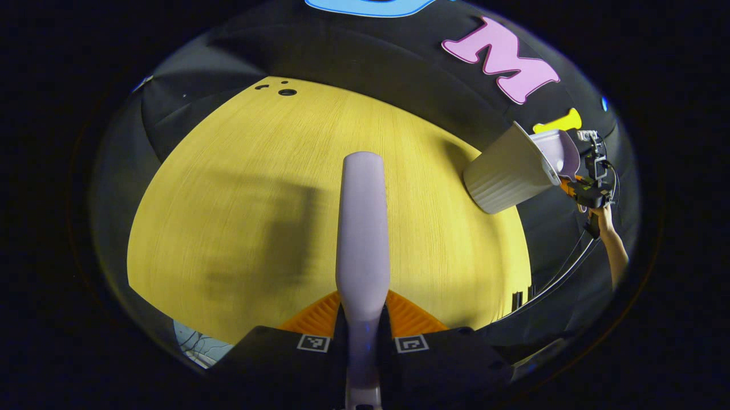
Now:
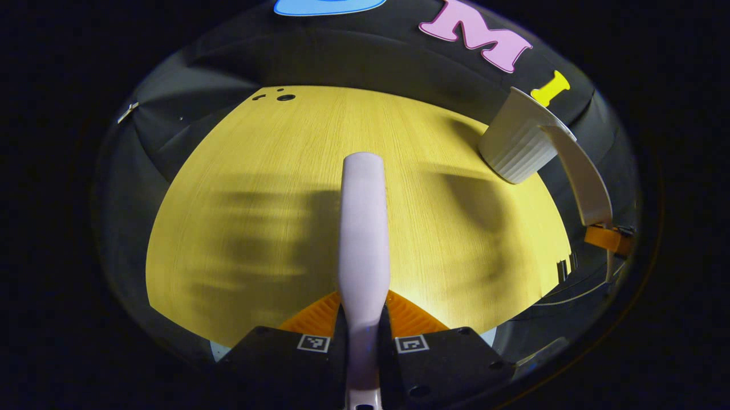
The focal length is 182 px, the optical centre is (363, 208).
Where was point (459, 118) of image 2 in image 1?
[454, 140]
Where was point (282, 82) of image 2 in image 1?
[287, 74]
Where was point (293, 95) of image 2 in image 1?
[295, 91]
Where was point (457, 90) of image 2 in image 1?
[458, 111]
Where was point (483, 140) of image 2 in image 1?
[470, 167]
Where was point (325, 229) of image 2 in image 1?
[298, 234]
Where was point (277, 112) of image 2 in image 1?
[276, 105]
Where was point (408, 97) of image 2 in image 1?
[408, 110]
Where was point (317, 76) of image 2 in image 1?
[325, 74]
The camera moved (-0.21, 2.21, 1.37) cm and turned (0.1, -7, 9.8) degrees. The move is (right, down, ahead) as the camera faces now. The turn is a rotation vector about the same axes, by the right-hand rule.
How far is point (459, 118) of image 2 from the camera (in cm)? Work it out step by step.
In image 1: (454, 140)
Lens distortion: too large to triangulate
Estimated depth ≈ 53.8 cm
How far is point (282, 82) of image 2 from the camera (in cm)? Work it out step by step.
In image 1: (287, 74)
Lens distortion: too large to triangulate
Estimated depth ≈ 42.9 cm
